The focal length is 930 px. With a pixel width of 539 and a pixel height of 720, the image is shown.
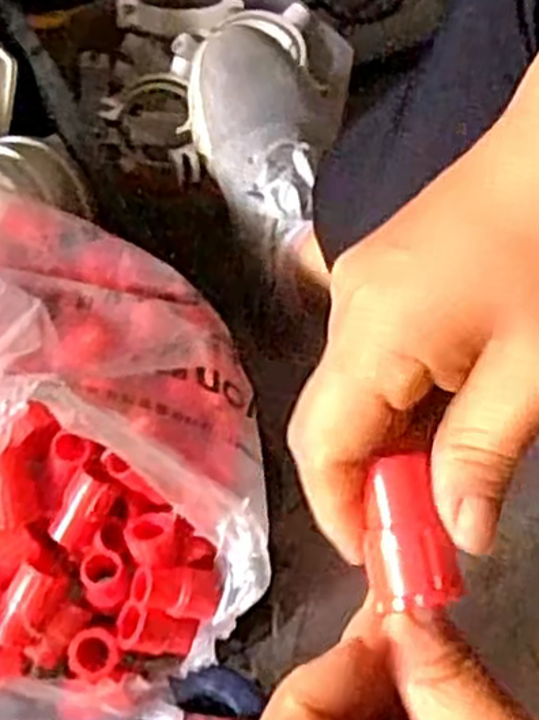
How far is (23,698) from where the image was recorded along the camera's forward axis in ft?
1.472

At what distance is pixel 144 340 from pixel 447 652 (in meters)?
0.288

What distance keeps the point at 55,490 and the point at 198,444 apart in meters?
0.090

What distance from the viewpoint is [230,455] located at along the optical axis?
446mm

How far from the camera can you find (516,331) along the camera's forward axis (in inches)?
8.71

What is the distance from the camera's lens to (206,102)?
0.653m

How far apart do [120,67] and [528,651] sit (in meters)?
0.582

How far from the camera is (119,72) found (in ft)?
2.551

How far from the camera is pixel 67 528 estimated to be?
46.4 cm

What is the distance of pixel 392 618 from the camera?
0.774 ft

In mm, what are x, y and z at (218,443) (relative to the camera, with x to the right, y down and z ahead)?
(-23, 38, 443)

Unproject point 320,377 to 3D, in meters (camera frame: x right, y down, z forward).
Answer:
(0.014, 0.004, 0.237)

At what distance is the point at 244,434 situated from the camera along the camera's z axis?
0.459 meters

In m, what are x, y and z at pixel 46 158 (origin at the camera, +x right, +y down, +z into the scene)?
(-0.151, -0.139, 0.641)

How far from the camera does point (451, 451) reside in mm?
240
